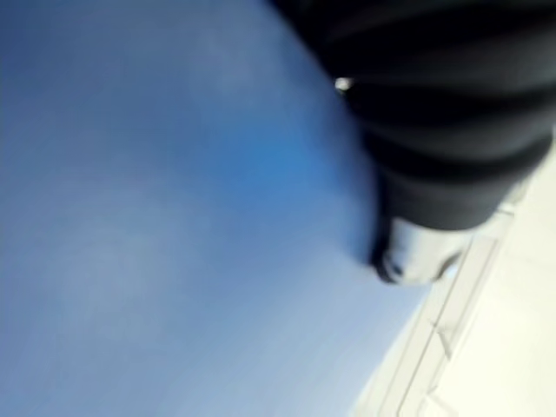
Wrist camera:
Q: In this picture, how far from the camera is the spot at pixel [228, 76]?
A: ~64 millimeters.
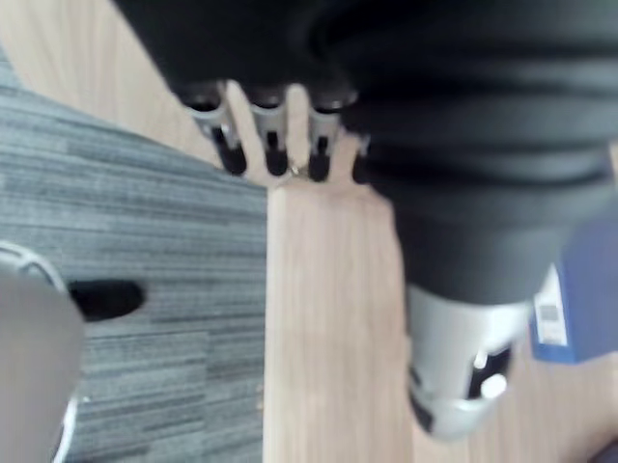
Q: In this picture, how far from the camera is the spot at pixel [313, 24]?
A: ~47 millimeters.
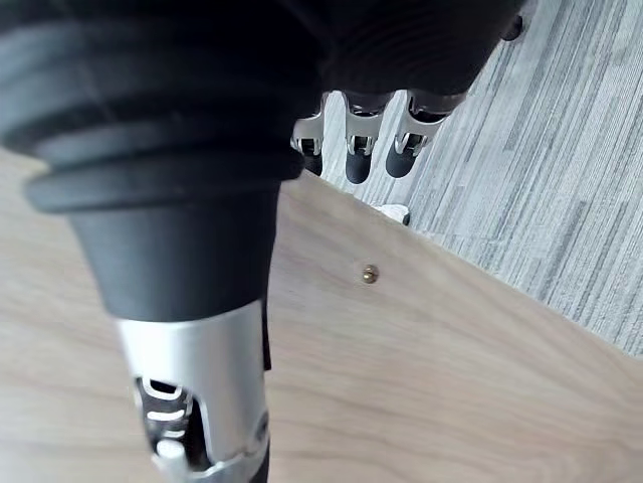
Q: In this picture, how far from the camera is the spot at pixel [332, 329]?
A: ~167 millimeters.
